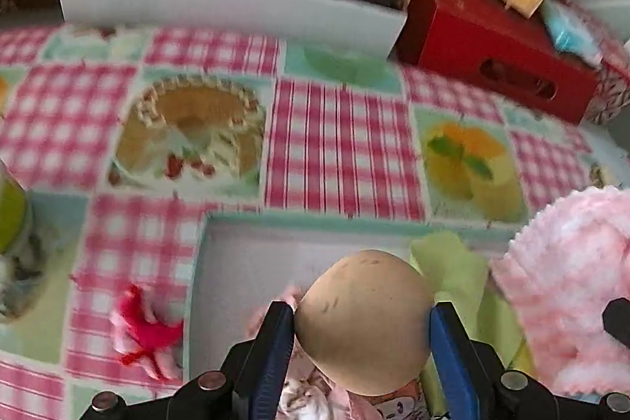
Of the tan soft ball and the pink-and-white fluffy towel, the one sitting further away is the pink-and-white fluffy towel.
The tan soft ball at [361, 323] and the pink-and-white fluffy towel at [594, 248] are 12.6 cm apart.
The width across the tan soft ball works out to 4.7 cm.
